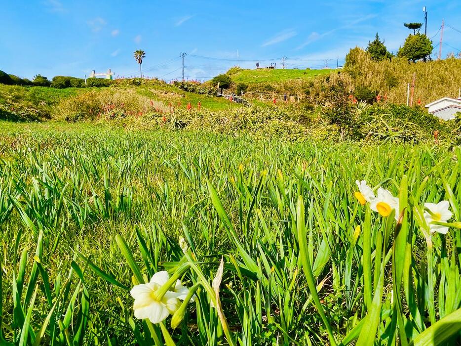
- What is the depth value of the flowering plant cluster at (x=393, y=204), in centimeters? Leave out the unit.
= 49.0
